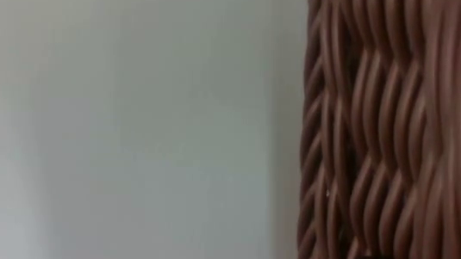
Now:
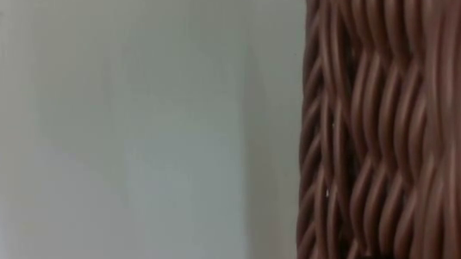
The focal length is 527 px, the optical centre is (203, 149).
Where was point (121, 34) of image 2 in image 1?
out of view
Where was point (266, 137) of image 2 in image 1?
out of view
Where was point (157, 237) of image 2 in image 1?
[166, 49]
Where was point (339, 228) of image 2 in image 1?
moved
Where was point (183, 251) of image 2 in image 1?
[194, 73]
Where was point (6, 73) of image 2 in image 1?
out of view
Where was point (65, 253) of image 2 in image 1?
[72, 42]
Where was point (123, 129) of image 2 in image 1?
out of view
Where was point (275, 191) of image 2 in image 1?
[296, 31]
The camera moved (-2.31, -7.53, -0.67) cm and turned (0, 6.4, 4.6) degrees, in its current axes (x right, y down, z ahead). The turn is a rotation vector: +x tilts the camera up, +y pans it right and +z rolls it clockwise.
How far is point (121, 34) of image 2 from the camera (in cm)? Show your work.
Same point in image 1: out of view, so can't triangulate
Estimated depth ≈ 19.8 cm
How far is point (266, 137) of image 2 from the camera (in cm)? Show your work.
Same point in image 1: out of view, so can't triangulate
Estimated depth ≈ 24.0 cm
